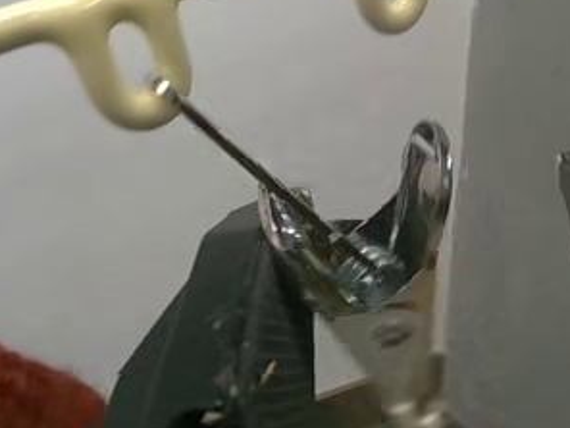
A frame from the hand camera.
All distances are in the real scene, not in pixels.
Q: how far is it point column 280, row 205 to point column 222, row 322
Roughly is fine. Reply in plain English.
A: I'd say 0.02 m.
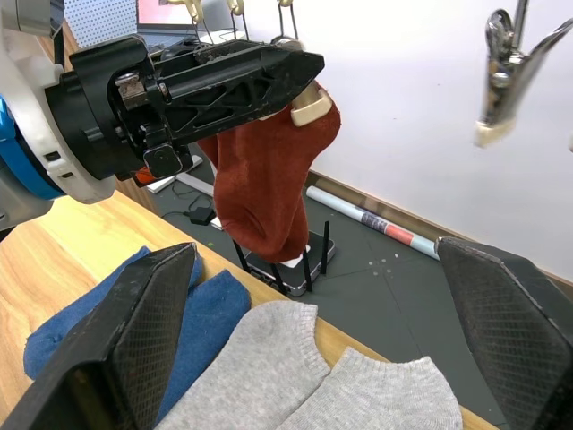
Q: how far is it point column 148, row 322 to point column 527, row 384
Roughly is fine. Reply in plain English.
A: I'd say 0.07 m.
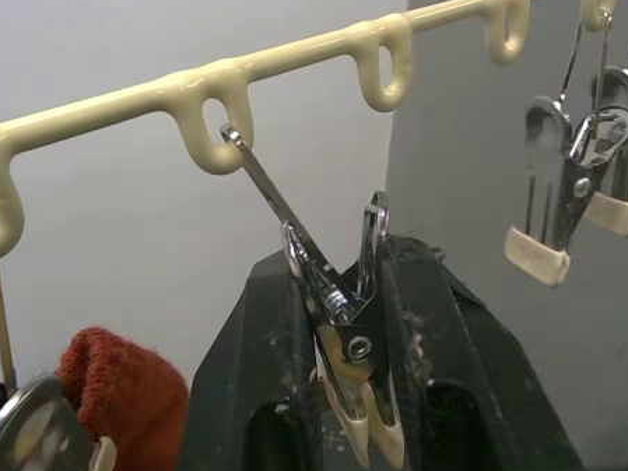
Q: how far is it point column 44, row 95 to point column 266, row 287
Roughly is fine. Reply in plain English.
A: I'd say 0.75 m.
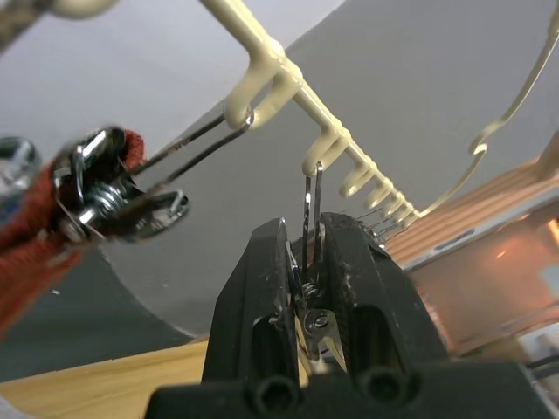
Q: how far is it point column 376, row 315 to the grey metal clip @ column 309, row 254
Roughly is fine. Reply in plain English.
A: I'd say 0.04 m.
